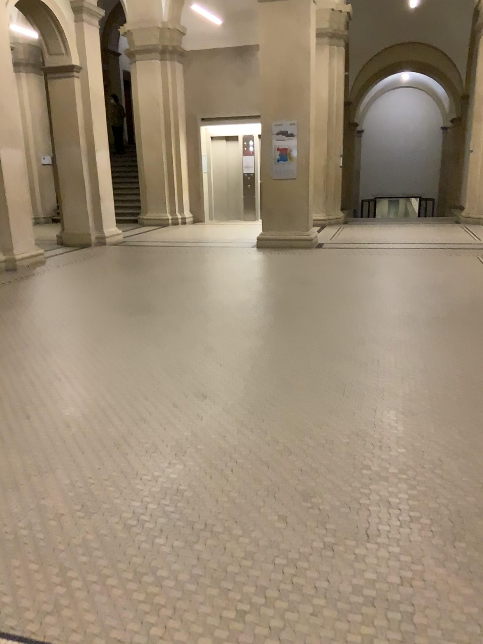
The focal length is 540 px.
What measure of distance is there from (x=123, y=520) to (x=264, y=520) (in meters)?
0.58

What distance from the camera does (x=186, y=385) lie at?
11.6ft

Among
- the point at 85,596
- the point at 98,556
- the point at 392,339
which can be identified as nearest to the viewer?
the point at 85,596

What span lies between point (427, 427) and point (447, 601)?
1240 millimetres

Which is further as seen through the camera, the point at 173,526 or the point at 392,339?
the point at 392,339

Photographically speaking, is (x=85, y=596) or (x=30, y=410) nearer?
(x=85, y=596)

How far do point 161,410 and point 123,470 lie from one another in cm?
66

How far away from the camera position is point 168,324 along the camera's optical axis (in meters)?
4.85

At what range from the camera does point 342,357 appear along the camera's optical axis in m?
3.96

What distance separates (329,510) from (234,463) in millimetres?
562

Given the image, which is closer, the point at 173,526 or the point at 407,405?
the point at 173,526

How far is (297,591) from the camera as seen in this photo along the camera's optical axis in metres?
1.81

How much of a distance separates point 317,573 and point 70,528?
0.99 metres

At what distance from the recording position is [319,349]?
4.13 m

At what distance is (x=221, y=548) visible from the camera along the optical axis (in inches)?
79.6

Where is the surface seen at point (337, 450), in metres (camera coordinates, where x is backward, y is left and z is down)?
(-2.69, -0.49, 0.68)

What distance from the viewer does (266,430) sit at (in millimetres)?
2916

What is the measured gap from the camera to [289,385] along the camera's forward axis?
3.50 metres

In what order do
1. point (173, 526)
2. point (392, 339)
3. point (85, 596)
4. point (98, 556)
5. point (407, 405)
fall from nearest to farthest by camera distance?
point (85, 596)
point (98, 556)
point (173, 526)
point (407, 405)
point (392, 339)

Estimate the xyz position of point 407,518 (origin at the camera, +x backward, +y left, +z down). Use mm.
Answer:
(-2162, -674, 821)

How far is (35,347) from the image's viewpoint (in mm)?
4336

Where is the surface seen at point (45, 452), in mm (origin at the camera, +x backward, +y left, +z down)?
(-2742, 999, 706)

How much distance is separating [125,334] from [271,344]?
4.21 ft
